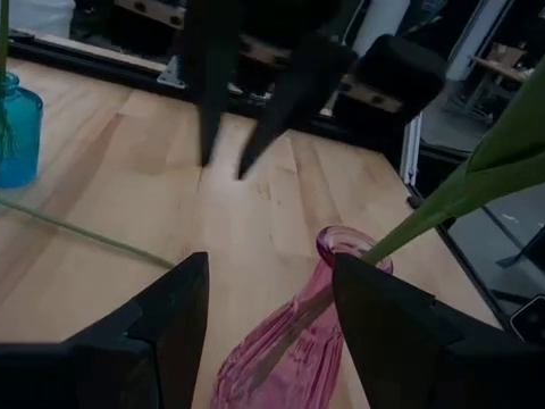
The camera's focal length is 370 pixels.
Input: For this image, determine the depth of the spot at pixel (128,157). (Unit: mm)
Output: 443 mm.
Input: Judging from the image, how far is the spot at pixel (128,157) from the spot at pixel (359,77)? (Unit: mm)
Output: 327 mm.
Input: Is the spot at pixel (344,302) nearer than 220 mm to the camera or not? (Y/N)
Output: Y.
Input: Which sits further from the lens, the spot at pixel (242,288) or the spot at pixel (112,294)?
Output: The spot at pixel (242,288).
